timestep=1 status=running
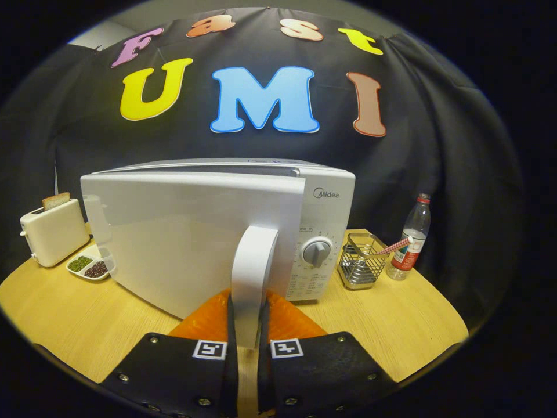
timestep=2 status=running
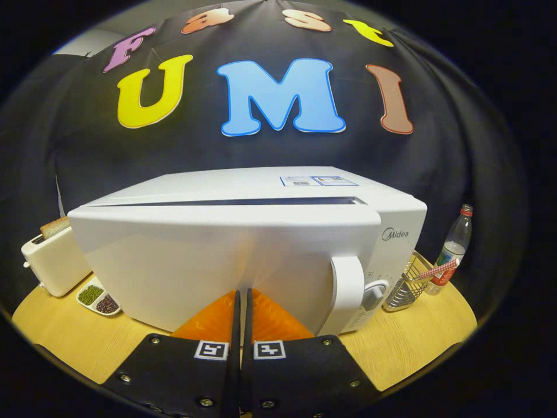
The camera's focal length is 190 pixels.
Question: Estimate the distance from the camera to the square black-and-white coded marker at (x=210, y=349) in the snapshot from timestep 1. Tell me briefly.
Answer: Maybe 0.056 m.

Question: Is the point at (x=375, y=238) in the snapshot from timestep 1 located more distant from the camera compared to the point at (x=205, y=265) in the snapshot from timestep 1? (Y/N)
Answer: Y

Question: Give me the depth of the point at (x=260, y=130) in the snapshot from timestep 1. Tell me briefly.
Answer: 0.556 m or so.

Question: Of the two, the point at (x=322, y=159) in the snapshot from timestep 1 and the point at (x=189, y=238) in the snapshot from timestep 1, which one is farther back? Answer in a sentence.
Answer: The point at (x=322, y=159) in the snapshot from timestep 1 is the farther one.

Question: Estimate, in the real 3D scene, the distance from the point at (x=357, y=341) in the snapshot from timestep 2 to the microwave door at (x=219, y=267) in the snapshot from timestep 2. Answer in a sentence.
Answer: That's roughly 0.267 m.

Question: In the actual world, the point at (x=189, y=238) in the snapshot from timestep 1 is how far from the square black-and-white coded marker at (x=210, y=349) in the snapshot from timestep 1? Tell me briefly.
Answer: Approximately 0.098 m.

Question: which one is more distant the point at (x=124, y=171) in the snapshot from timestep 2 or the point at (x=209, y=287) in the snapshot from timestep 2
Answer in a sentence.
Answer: The point at (x=124, y=171) in the snapshot from timestep 2 is further away.

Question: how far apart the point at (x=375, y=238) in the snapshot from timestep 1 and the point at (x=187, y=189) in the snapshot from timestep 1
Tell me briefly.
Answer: Approximately 0.384 m.

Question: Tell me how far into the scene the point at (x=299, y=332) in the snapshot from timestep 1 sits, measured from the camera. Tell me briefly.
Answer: Around 0.080 m.

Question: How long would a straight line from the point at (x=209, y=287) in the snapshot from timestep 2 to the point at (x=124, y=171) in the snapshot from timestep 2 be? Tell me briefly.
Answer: Close to 0.616 m.

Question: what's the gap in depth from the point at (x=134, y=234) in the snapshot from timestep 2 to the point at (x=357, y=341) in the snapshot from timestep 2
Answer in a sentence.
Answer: The point at (x=357, y=341) in the snapshot from timestep 2 is 0.089 m farther back.

